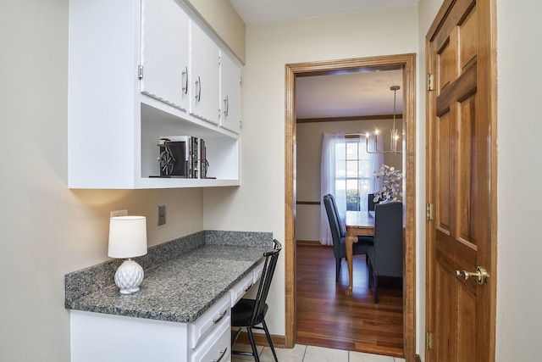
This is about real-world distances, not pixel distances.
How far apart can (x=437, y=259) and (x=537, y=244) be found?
3.44 feet

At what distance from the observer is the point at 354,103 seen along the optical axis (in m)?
4.97

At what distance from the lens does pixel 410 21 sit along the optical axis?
221 cm

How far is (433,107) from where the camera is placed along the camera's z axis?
186cm

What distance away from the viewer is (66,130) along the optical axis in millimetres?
1277

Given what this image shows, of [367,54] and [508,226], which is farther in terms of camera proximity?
[367,54]

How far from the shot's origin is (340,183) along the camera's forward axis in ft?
19.8

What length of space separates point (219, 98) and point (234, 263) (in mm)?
1076

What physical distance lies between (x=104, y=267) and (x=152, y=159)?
2.14 feet

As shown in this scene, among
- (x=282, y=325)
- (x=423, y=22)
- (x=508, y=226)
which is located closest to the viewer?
(x=508, y=226)

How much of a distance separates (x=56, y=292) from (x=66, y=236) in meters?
0.22

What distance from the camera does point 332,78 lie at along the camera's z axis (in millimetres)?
3723

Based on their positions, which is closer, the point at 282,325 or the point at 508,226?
the point at 508,226

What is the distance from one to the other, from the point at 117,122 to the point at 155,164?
2.09ft

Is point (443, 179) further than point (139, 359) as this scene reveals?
Yes

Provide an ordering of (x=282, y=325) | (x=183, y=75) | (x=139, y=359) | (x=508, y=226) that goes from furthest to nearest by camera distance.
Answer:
1. (x=282, y=325)
2. (x=183, y=75)
3. (x=139, y=359)
4. (x=508, y=226)

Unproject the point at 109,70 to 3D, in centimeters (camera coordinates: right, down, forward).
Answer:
(-65, -44, 123)

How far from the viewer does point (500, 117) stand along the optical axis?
1.01m

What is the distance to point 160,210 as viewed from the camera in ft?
6.40

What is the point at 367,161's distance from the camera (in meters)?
5.96

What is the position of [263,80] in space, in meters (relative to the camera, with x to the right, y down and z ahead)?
(-0.06, -0.81, 2.47)

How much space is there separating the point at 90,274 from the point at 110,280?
14cm

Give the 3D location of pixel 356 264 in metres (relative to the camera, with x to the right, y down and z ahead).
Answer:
(1.33, 1.31, 4.80)
